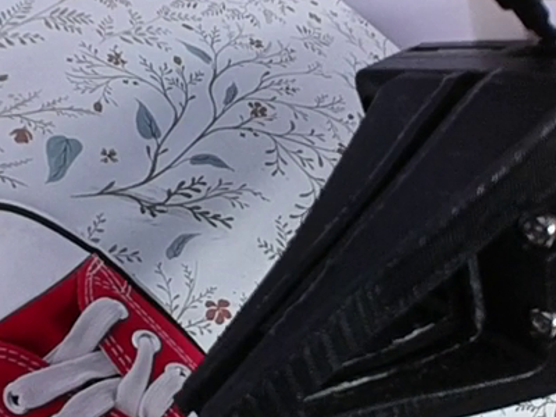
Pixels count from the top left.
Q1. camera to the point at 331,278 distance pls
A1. 6.9 cm

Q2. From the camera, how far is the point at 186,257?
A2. 23.3 cm

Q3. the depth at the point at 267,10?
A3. 44.0 cm

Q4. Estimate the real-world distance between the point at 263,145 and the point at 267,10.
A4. 20.0 cm

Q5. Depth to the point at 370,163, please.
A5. 7.8 cm

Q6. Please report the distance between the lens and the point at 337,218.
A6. 7.3 cm

